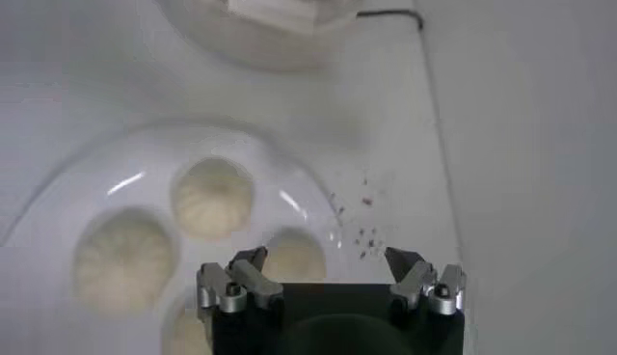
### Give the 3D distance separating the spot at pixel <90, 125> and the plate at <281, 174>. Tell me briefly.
Roughly 20.3 centimeters in a straight line.

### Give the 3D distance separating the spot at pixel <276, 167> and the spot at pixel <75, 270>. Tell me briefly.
Roughly 21.5 centimeters in a straight line.

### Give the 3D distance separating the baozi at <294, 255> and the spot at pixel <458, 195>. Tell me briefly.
Roughly 26.6 centimeters in a straight line.

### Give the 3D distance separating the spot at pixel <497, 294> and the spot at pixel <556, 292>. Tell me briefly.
Roughly 8.3 centimeters in a straight line.

